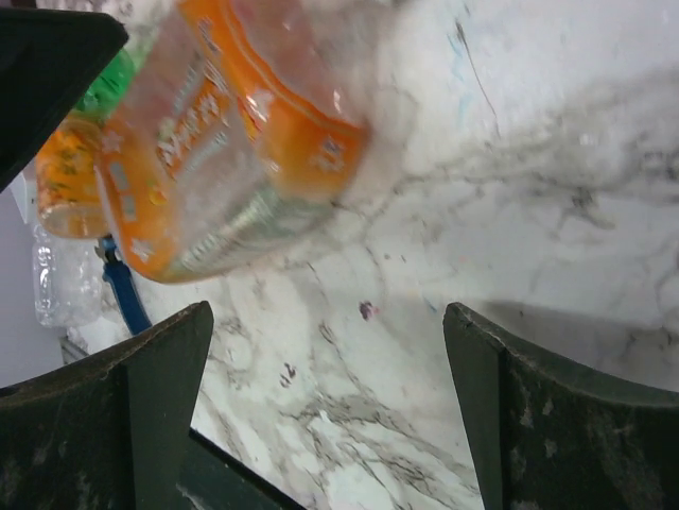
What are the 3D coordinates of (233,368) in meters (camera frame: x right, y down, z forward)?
(-0.079, 0.079, 0.299)

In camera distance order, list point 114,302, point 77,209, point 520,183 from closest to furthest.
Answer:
point 520,183
point 77,209
point 114,302

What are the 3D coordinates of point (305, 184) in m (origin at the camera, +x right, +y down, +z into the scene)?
(-0.015, -0.028, 0.160)

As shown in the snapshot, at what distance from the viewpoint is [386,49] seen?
16.8 cm

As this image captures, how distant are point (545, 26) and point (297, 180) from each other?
0.312ft

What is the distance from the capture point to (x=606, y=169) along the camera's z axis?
0.122 m

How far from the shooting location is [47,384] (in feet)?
0.268

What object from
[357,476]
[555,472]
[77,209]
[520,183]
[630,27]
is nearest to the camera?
[555,472]

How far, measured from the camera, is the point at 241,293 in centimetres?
27.5

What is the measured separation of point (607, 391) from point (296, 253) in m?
0.176

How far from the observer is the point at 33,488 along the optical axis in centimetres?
6.7

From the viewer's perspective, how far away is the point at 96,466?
81 millimetres

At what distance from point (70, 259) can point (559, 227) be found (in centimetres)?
52.1

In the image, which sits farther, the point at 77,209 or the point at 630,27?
the point at 77,209

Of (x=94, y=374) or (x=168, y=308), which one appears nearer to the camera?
(x=94, y=374)

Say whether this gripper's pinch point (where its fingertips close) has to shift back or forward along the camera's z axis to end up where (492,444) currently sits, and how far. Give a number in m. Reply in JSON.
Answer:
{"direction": "back", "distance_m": 0.047}

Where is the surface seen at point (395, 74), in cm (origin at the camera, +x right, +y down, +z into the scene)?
(2.1, -7.4, 16.7)

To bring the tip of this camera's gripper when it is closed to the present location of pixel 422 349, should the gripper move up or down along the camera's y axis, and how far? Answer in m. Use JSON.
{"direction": "down", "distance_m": 0.020}

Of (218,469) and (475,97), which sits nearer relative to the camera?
(475,97)

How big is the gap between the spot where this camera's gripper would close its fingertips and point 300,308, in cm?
8.7

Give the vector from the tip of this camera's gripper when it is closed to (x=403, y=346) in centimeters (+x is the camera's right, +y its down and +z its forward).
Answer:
(3.3, 2.0, 3.7)

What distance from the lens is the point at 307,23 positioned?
0.190 metres

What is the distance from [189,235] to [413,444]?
141 mm

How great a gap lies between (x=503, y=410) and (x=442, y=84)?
11.5cm

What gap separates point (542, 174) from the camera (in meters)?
0.134

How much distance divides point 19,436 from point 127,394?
0.098 ft

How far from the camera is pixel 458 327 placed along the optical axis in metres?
0.130
